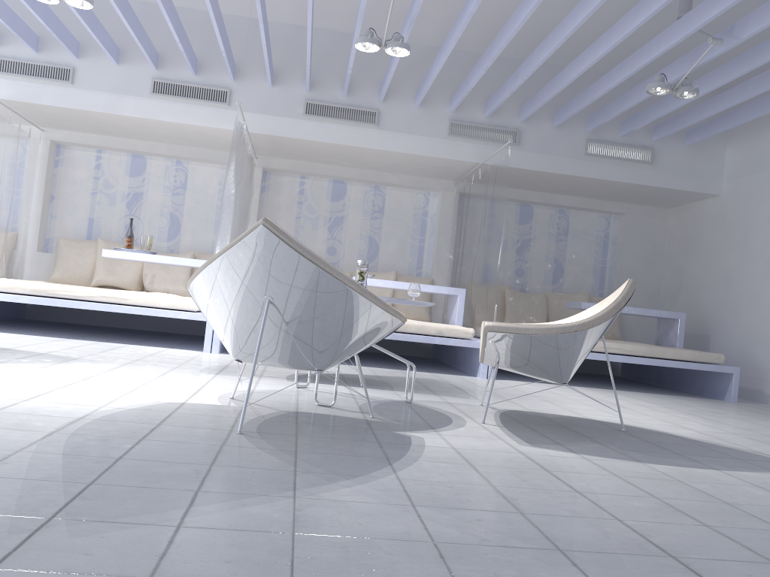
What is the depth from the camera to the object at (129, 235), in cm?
609.5
